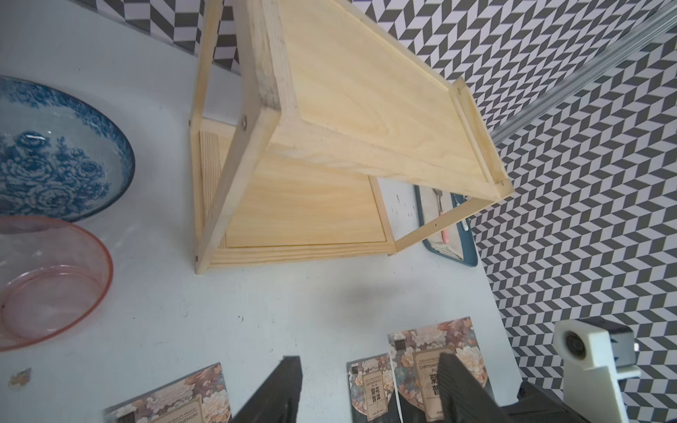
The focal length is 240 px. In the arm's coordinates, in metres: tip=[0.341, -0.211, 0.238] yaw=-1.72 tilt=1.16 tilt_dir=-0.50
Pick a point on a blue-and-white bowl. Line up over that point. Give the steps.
Blue-and-white bowl: at (92, 160)
Going straight down, the gripper lands at: (226, 376)
Gap right in the picture ≈ -0.165 m
Gap up in the picture ≈ 0.158 m
Picture right, in the arm's axes = (cos(yaw), sin(yaw)) = (cos(-1.72), sin(-1.72)) = (-0.149, -0.989)
Picture up, in the arm's axes = (-sin(yaw), cos(yaw)) = (0.989, -0.149)
Move = gap right · picture right + gap up · picture up = -0.165 · (-0.149, -0.989) + 0.158 · (0.989, -0.149) = (0.181, 0.140) m
Goal = tip + move = (0.341, -0.211) + (0.181, 0.140) = (0.522, -0.071) m
Distance to move = √(0.181² + 0.140²) = 0.229 m
Already lined up (within 0.02 m)? 0.229 ≥ 0.02, so no
